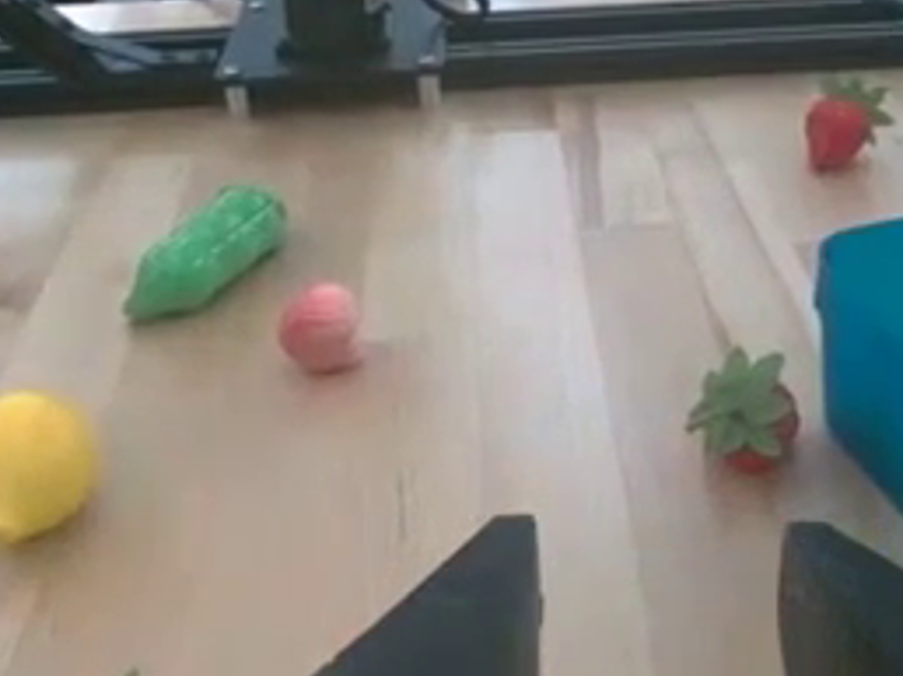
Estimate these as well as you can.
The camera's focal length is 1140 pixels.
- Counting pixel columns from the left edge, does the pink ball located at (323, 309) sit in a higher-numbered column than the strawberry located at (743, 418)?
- no
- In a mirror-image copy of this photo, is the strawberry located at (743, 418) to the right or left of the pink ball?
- left
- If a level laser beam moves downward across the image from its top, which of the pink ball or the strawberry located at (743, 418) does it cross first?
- the pink ball
